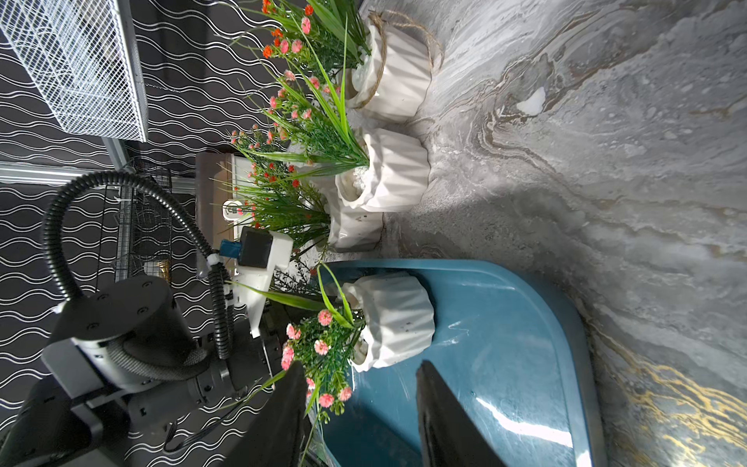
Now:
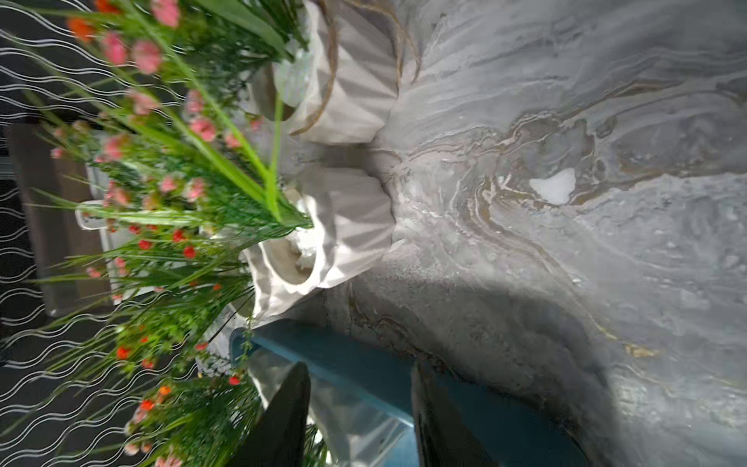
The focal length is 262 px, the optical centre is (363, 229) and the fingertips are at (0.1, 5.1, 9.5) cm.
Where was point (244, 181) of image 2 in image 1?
[329, 112]
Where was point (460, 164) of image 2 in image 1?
[472, 110]
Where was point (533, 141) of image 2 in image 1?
[516, 78]
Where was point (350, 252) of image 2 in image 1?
[393, 174]
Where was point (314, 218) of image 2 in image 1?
[368, 146]
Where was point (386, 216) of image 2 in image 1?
[423, 161]
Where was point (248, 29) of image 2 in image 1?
[338, 37]
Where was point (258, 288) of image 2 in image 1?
[333, 220]
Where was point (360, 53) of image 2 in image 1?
[401, 51]
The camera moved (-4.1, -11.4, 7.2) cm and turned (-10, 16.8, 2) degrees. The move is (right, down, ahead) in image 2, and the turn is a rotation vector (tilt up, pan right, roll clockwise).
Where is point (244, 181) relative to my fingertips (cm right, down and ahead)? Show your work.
In image 1: (329, 112)
Lens distortion: small, but non-square pixels can throw off triangulation
Depth by eye ≈ 12.5 cm
Right of the camera ≈ -5.7 cm
Down from the camera ≈ -2.1 cm
From the fingertips = (right, down, depth) - fingertips = (-5.7, -2.1, 12.5) - (0.1, 5.1, 9.5) = (-5.8, -7.2, 3.0) cm
Between the fingers? no
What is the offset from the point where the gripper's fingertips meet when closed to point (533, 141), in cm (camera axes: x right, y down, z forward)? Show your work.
In image 1: (516, 78)
Lens distortion: small, but non-square pixels can throw off triangulation
Depth by eye ≈ 15.4 cm
Right of the camera ≈ 10.0 cm
Down from the camera ≈ -4.9 cm
From the fingertips = (right, down, depth) - fingertips = (10.0, -4.9, 15.4) - (0.1, 5.1, 9.5) = (9.9, -10.0, 5.9) cm
Between the fingers? no
